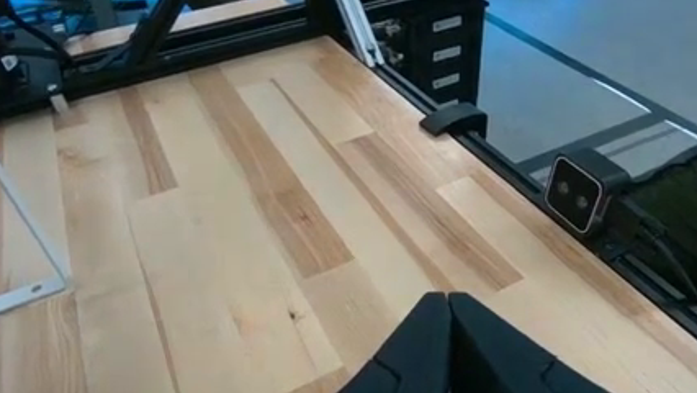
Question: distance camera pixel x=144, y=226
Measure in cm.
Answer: 44.8 cm

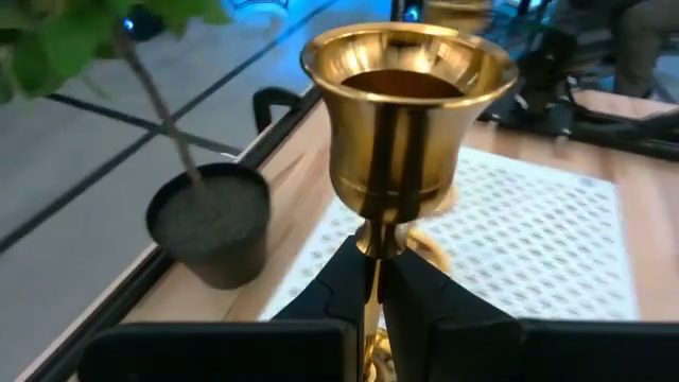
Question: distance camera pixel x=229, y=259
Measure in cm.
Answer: 34.1 cm

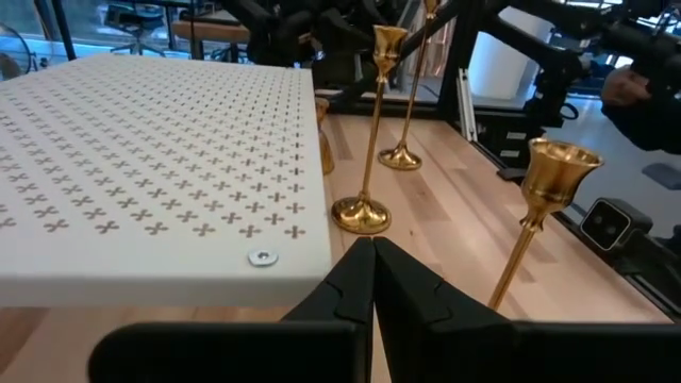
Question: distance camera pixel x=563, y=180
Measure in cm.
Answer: 16.9 cm

